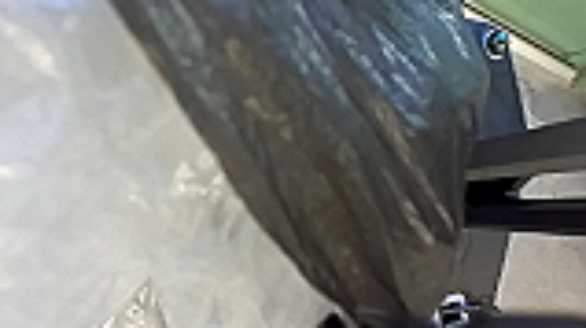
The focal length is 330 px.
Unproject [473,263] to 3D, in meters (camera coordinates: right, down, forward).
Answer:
(0.304, 0.168, 0.560)

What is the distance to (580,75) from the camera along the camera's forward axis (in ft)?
3.712

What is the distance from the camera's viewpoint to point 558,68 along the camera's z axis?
110.7 cm

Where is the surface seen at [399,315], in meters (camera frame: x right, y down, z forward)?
(0.041, 0.058, 0.127)

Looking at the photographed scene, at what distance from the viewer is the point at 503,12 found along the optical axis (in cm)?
98.1

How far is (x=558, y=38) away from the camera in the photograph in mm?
1021

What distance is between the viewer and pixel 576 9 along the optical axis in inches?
35.72

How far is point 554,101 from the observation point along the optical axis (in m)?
1.114

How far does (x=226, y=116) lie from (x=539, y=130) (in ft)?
0.660

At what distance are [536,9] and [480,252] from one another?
784 mm

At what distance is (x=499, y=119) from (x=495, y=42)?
133mm

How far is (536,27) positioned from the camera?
3.287 feet

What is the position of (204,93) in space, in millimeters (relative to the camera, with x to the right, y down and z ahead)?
(-33, -26, 127)

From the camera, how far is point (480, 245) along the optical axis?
1.876ft

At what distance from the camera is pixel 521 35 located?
3.441 feet
